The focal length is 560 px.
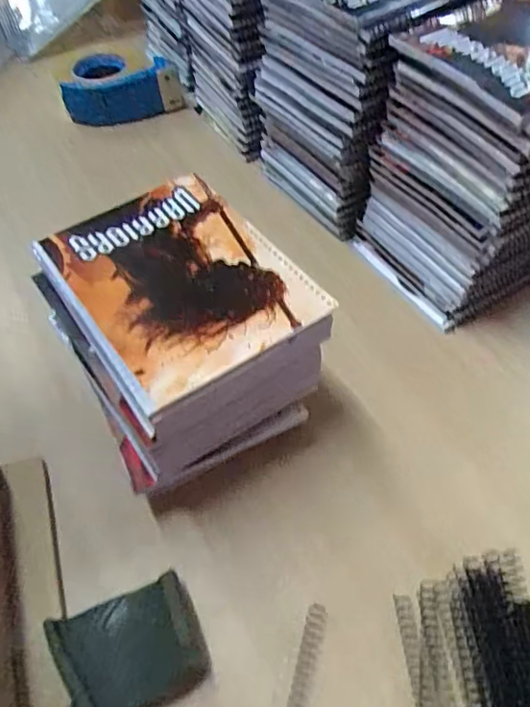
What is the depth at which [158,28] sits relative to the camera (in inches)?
33.64

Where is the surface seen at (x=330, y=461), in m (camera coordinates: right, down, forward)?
(0.056, 0.093, 0.478)

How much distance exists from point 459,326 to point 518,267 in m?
0.081

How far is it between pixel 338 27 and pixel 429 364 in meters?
0.323

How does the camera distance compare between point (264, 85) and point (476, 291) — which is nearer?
point (476, 291)

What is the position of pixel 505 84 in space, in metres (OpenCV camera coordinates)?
(0.177, -0.199, 0.411)

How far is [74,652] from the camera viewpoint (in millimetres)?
376

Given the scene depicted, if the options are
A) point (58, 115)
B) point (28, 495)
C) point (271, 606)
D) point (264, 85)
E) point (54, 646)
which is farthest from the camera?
point (58, 115)

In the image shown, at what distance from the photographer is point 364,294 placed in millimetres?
603

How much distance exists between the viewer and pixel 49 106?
0.812m

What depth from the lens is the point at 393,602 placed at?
0.413m

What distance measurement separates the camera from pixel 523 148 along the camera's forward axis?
1.335 ft

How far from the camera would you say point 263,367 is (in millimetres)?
381

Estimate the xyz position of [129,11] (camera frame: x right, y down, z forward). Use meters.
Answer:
(-0.223, -0.563, 0.916)

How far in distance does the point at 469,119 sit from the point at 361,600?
0.381m

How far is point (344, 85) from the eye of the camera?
52.9 cm

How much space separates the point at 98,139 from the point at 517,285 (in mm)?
603

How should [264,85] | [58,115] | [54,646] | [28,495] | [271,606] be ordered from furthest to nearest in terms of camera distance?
[58,115]
[264,85]
[28,495]
[271,606]
[54,646]

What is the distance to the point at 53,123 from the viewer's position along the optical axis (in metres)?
0.804

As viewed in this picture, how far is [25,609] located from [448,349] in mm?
439

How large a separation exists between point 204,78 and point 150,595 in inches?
26.30

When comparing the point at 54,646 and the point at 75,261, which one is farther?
the point at 75,261

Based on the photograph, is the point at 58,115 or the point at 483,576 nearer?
the point at 483,576
